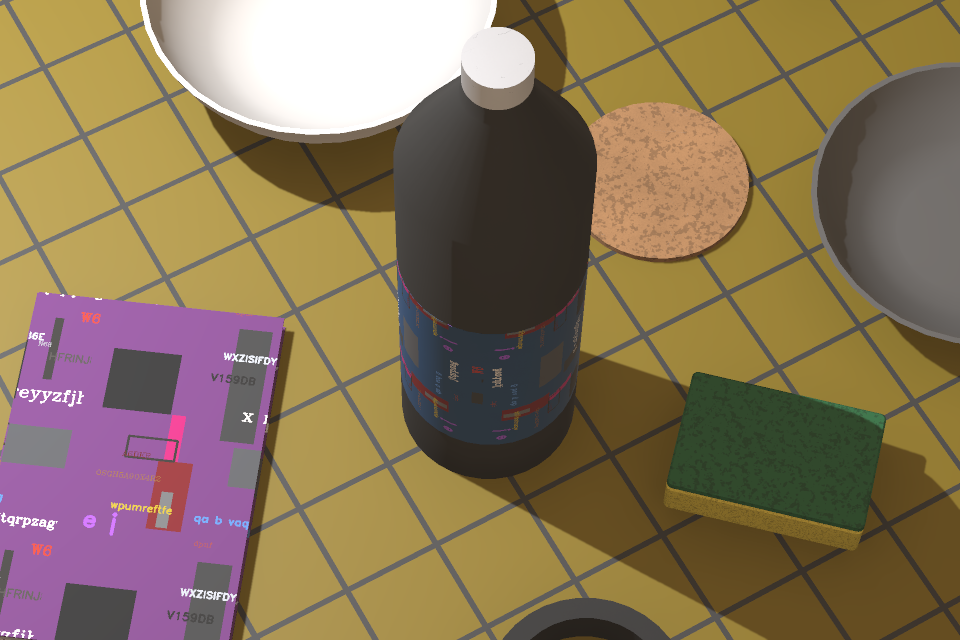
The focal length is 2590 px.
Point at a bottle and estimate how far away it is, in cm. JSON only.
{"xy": [492, 261], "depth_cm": 110.5}
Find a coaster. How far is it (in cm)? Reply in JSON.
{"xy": [665, 182], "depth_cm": 137.8}
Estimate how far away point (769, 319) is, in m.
1.344
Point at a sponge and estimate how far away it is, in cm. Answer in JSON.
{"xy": [775, 461], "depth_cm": 127.2}
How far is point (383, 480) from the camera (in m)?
1.298
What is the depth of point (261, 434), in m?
1.298
